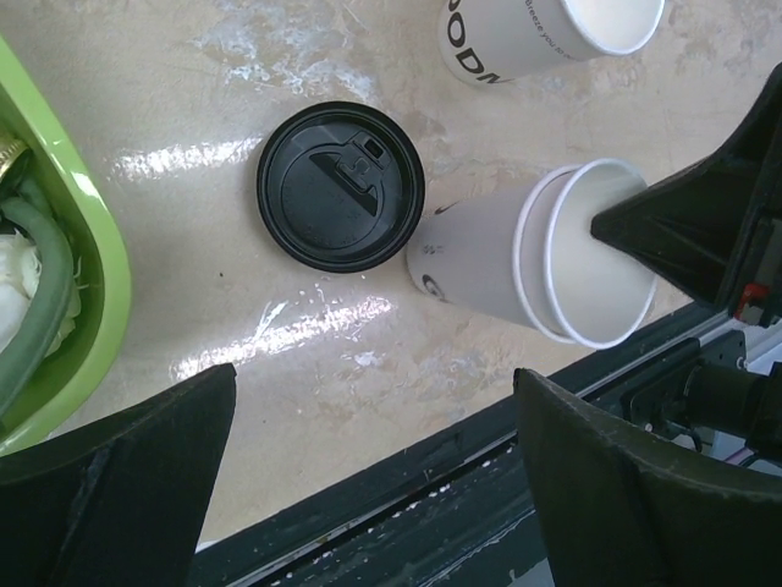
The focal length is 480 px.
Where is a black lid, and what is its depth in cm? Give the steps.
Position in the image: (340, 171)
Edges: (341, 103), (341, 272)
Size in pixels = 272 - 103 = 169 px
Real size ≈ 9.3 cm
Depth = focal length × real size / size in pixels = 480 × 9.3 / 169 = 26.4 cm
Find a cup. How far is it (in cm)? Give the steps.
Position in the image: (495, 42)
Edges: (440, 42), (648, 42)
Size in pixels = 648 - 440 = 208 px
Real size ≈ 12.2 cm
Depth = focal length × real size / size in pixels = 480 × 12.2 / 208 = 28.2 cm
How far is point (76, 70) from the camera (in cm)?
22.1
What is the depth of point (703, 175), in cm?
19.5
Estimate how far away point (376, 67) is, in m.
0.29
